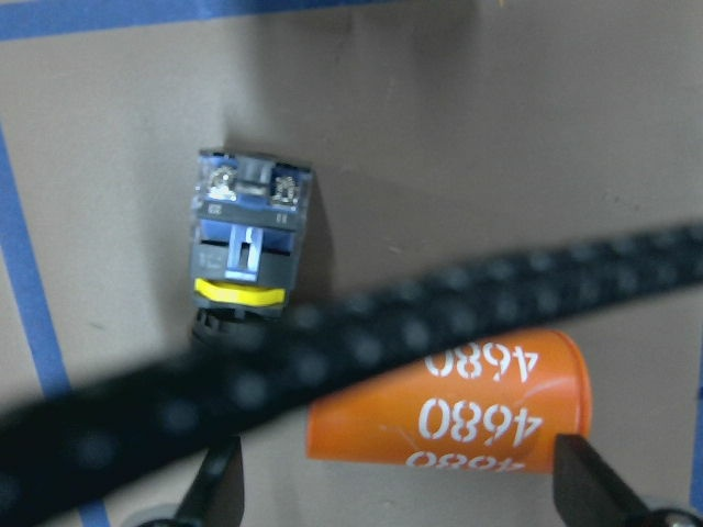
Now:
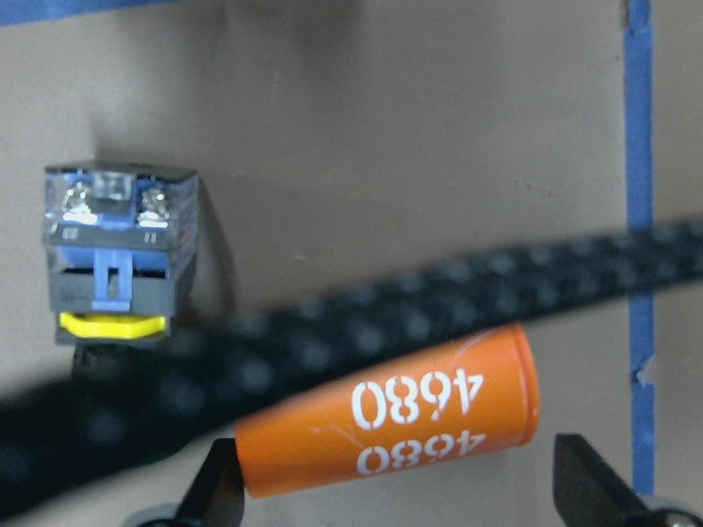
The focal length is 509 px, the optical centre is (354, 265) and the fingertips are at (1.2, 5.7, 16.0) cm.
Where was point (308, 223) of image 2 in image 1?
[404, 218]
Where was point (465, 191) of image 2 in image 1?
[555, 199]
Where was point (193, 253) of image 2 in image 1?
[303, 236]
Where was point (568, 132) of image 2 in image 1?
[660, 150]
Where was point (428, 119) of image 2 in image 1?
[527, 129]
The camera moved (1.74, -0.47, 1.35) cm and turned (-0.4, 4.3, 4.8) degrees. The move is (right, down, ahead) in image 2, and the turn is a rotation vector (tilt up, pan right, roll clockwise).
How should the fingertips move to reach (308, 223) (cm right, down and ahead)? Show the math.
Same point in image 1: (404, 218)
Lens distortion: small
Without the rotation = (404, 218) rotated by (0.4, -4.3, -4.8) degrees = (361, 212)
Disparity in x = 361 − 308 = 53 px
Pixels from centre = 361 − 354 = 7 px
Depth = (focal length × move right − pixels from centre × move ahead) / disparity = (509 × 1.74 − 7 × 1.35) / 53 = (885.66 − 9.45) / 53 = 876.21 / 53 = 16.5 cm
Right of the camera = (x − centre x) × depth / focal length = (308 − 354) × 16.5 / 509 = -1.5 cm
Down from the camera = (y − centre y) × depth / focal length = (223 − 265) × 16.5 / 509 = -1.4 cm
From the fingertips = (right, down, depth) − fingertips = (-1.5, -1.4, 16.5) − (1.2, 5.7, 16.0) = (-2.7, -7.1, 0.5) cm
Would the fingertips close on that exact spot? no
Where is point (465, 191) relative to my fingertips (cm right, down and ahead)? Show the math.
Same point in image 1: (555, 199)
Lens distortion: small
Without the rotation = (555, 199) rotated by (0.4, -4.3, -4.8) degrees = (506, 183)
Disparity in x = 506 − 465 = 41 px
Pixels from centre = 506 − 354 = 152 px
Depth = (focal length × move right − pixels from centre × move ahead) / disparity = (509 × 1.74 − 152 × 1.35) / 41 = (885.66 − 205.2) / 41 = 680.46 / 41 = 16.6 cm
Right of the camera = (x − centre x) × depth / focal length = (465 − 354) × 16.6 / 509 = 3.6 cm
Down from the camera = (y − centre y) × depth / focal length = (191 − 265) × 16.6 / 509 = -2.4 cm
From the fingertips = (right, down, depth) − fingertips = (3.6, -2.4, 16.6) − (1.2, 5.7, 16.0) = (2.4, -8.1, 0.6) cm
Would the fingertips close on that exact spot? no
